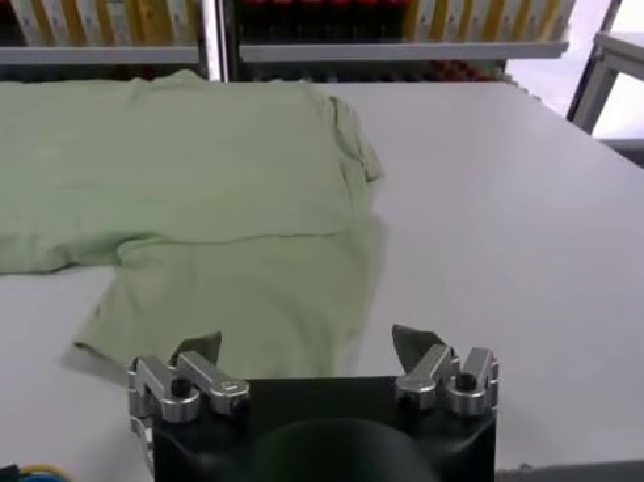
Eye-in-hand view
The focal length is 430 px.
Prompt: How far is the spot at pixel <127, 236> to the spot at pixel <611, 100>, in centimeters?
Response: Approx. 242.3 centimeters

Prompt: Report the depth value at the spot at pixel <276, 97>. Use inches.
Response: Approx. 23.5 inches

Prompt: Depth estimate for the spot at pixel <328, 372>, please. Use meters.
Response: Approx. 0.243 meters

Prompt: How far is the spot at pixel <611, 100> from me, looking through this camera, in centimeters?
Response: Approx. 209.5 centimeters

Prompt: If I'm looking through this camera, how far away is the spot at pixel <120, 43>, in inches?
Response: Approx. 41.8 inches

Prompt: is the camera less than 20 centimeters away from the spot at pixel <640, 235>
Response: No

